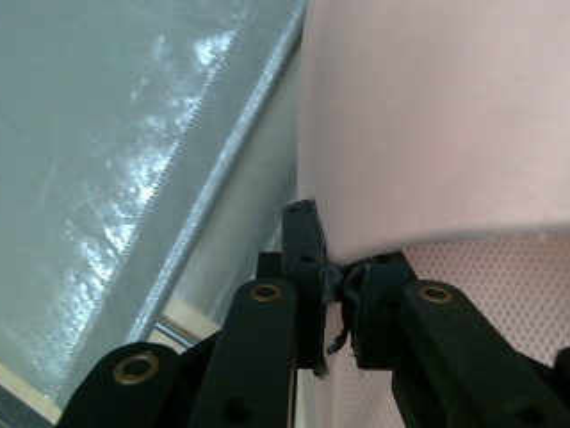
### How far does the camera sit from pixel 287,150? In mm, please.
Roughly 352 millimetres.

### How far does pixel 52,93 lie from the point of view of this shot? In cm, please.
Estimated at 38.5 centimetres.

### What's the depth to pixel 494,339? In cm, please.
Roughly 6.2 centimetres.

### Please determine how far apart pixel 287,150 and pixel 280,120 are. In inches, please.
About 1.1 inches apart.

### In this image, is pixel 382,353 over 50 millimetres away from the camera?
Yes

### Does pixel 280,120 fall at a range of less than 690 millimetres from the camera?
Yes

